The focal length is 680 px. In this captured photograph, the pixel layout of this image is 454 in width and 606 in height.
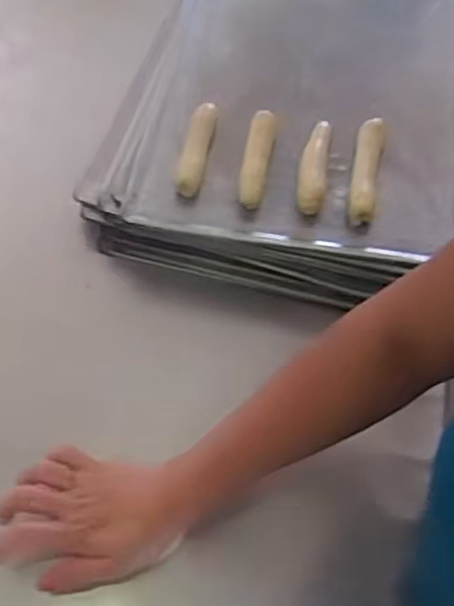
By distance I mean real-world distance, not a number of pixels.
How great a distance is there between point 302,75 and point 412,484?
0.440 meters

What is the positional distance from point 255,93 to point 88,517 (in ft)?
1.521

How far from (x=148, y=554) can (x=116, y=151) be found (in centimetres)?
40.7

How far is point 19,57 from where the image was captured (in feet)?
2.772

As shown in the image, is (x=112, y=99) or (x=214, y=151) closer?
(x=214, y=151)

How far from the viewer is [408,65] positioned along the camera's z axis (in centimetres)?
77.3

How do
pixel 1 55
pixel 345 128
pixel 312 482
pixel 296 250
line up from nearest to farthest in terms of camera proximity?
1. pixel 312 482
2. pixel 296 250
3. pixel 345 128
4. pixel 1 55

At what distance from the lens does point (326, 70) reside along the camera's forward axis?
75.2cm

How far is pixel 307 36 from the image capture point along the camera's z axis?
0.774 metres

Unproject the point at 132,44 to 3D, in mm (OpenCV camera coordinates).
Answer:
(-115, -315, 831)

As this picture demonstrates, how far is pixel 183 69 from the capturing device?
0.743 metres

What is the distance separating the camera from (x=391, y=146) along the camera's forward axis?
0.696m

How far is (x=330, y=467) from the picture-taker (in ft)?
1.957

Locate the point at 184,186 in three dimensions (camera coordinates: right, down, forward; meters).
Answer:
(-0.041, -0.113, 0.656)

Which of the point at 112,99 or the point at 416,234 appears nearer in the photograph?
the point at 416,234

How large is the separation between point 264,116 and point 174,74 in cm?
11.9

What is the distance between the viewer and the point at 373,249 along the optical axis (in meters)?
0.635

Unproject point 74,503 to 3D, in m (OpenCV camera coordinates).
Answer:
(-0.119, 0.157, 0.523)

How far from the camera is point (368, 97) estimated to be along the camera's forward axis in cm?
73.9

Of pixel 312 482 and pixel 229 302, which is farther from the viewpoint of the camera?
pixel 229 302

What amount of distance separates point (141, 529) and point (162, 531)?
0.63 inches

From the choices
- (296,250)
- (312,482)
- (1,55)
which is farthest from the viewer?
(1,55)

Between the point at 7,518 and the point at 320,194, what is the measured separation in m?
0.397
